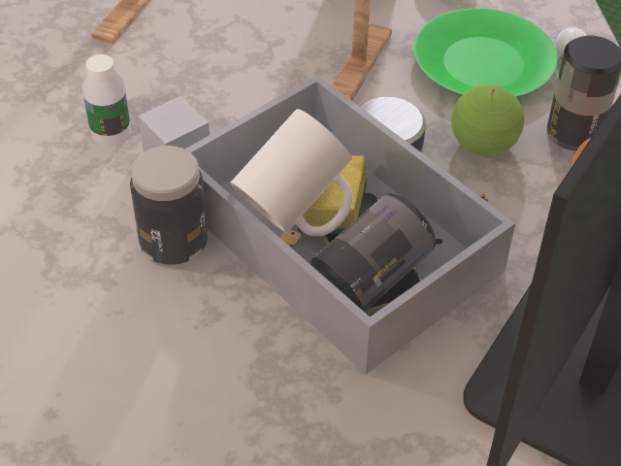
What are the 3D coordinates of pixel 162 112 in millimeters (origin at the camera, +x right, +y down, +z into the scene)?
(-165, -135, 1257)

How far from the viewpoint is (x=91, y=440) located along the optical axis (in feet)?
3.41

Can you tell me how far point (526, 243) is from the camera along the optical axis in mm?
1207

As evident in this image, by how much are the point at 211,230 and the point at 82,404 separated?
24.5cm

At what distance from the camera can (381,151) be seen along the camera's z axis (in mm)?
1233

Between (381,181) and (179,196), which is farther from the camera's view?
(381,181)

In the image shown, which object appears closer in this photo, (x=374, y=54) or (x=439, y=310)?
(x=439, y=310)

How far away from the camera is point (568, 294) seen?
0.76 metres

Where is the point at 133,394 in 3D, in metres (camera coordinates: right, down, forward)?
(-0.169, 0.154, 1.072)

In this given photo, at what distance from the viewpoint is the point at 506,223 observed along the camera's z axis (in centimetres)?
112.4

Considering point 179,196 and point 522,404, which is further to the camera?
point 179,196

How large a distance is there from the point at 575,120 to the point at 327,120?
280mm

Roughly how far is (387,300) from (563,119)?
1.044 ft

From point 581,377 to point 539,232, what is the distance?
0.673 ft

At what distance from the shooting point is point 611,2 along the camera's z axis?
9.684ft

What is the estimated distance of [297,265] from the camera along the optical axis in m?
1.09

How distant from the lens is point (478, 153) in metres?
1.27
